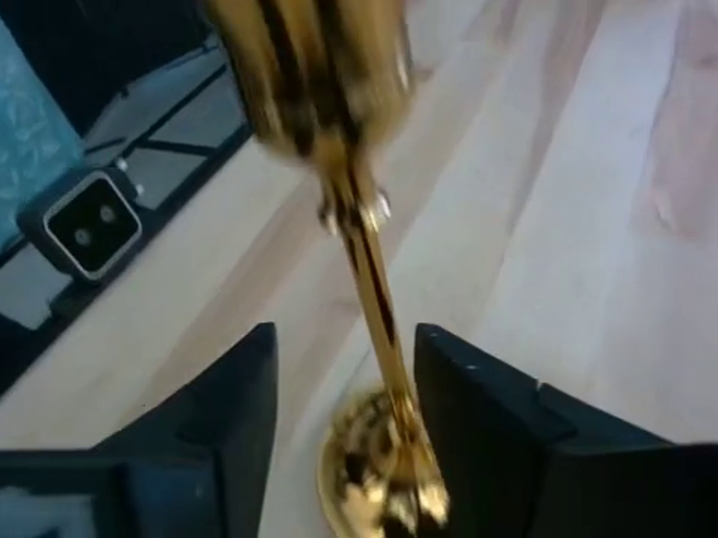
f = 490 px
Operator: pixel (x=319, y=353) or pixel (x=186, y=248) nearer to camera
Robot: Pixel (x=319, y=353)
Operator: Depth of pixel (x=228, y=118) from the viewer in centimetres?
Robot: About 211.7 centimetres
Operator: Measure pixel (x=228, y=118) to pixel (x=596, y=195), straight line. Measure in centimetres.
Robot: About 210.2 centimetres
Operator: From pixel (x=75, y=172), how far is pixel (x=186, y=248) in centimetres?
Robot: About 6.9 centimetres
